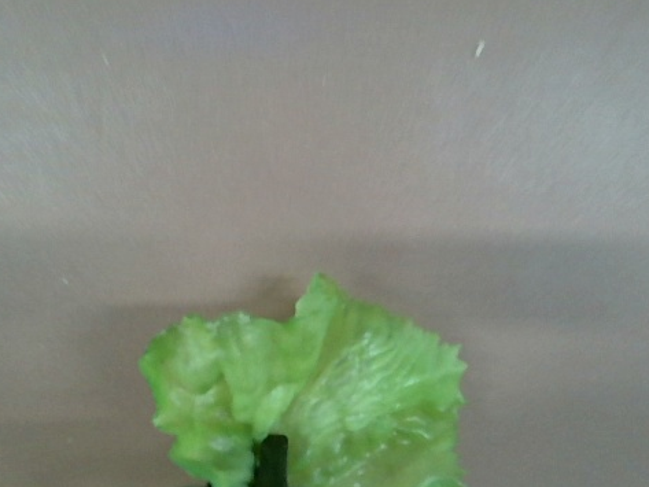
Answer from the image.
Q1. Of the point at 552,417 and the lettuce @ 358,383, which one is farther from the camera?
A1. point at 552,417

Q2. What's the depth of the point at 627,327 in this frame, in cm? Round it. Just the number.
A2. 19

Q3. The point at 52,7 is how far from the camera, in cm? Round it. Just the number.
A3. 16

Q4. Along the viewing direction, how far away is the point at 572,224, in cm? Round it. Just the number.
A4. 18

